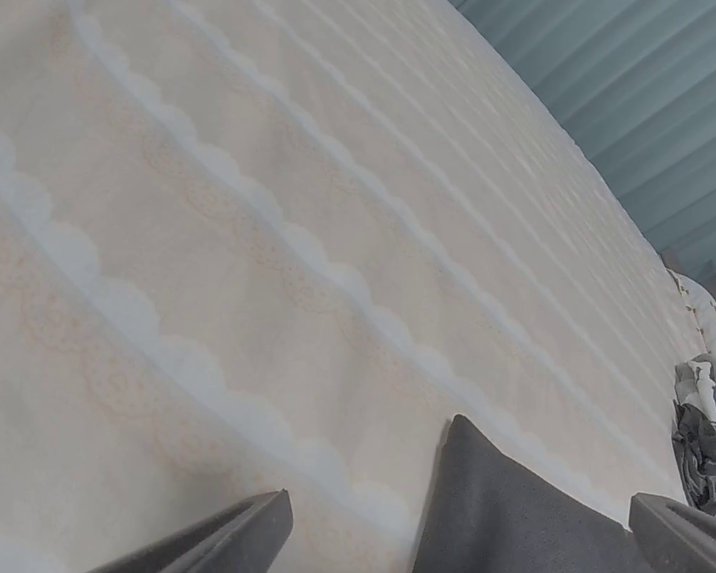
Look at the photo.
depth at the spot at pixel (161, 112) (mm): 167
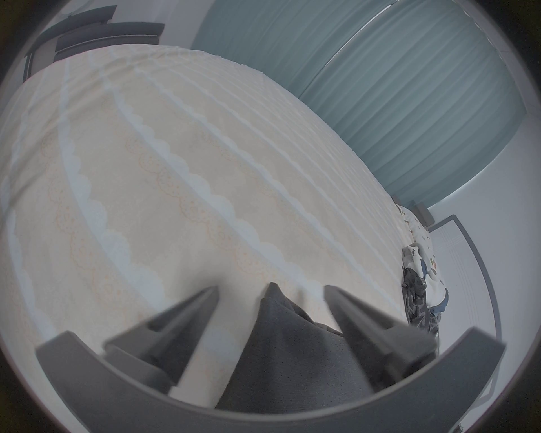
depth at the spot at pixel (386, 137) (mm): 977
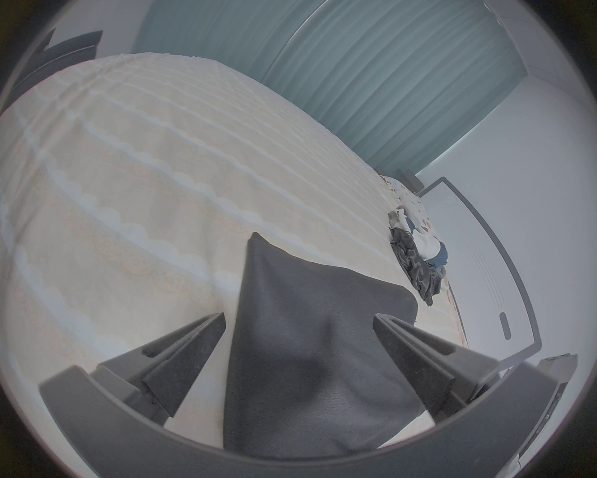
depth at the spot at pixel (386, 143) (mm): 1269
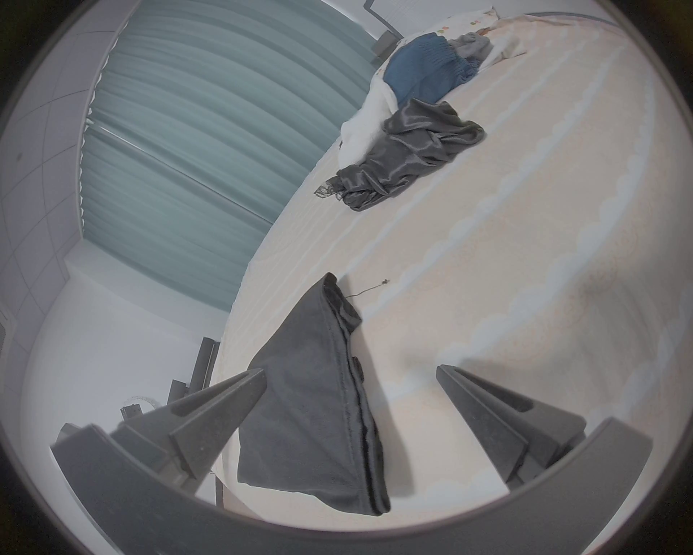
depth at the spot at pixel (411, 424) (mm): 101
